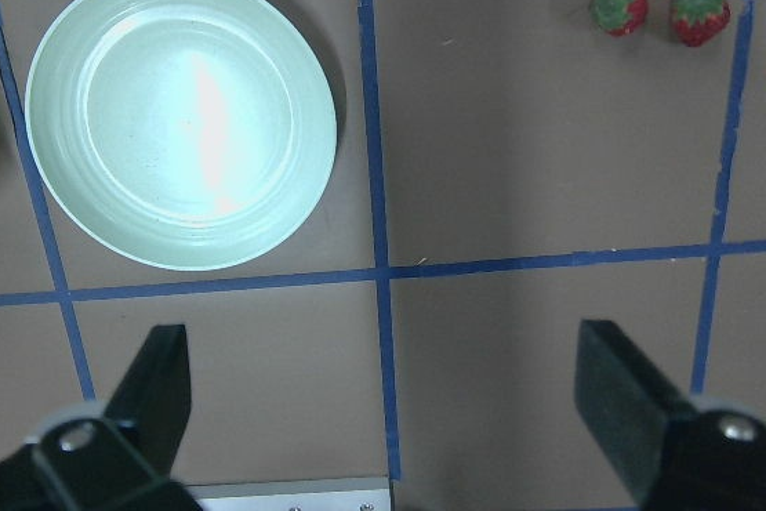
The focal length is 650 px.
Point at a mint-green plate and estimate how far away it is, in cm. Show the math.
Position in the image: (181, 123)
Opposite edges: (26, 118), (334, 118)
Apparent span = 334 - 26 = 308 px
Physical span ≈ 19.6 cm
Depth = focal length × physical span / apparent span = 650 × 19.6 / 308 = 41.4 cm
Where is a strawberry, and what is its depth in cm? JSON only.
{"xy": [620, 7], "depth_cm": 37.8}
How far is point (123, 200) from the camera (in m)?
0.443
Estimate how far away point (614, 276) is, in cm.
47.1
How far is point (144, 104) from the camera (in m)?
0.423
